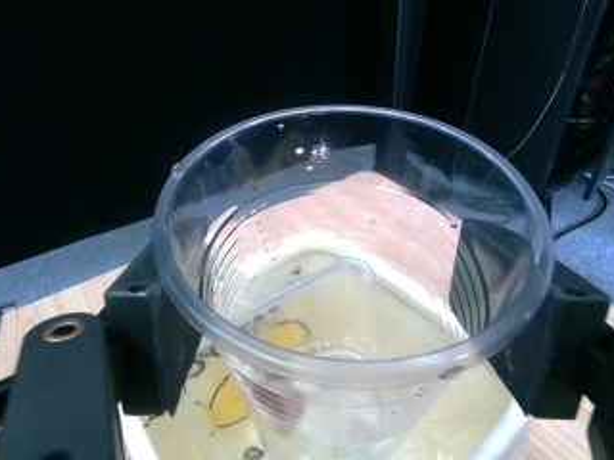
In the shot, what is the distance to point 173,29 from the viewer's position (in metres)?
1.04

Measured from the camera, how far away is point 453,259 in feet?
0.38

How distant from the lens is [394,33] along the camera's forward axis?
128.0 centimetres

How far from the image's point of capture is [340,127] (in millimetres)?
121

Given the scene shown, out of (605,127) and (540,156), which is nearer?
(540,156)

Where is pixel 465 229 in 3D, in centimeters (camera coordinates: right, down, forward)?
(4.0, 0.0, 10.7)

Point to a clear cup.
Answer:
(352,278)

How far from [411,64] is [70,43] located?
3.204 ft

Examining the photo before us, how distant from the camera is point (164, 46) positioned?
1049mm

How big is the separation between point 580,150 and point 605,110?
0.572 feet

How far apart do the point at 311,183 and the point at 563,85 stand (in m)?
1.35

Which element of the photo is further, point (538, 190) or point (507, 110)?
point (538, 190)

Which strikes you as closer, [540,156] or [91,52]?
[91,52]

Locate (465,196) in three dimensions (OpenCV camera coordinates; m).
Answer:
(0.039, -0.008, 0.105)

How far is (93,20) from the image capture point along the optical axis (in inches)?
36.87

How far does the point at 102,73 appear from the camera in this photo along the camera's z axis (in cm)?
100.2

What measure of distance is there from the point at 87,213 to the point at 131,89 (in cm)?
37.4

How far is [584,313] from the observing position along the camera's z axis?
71 mm
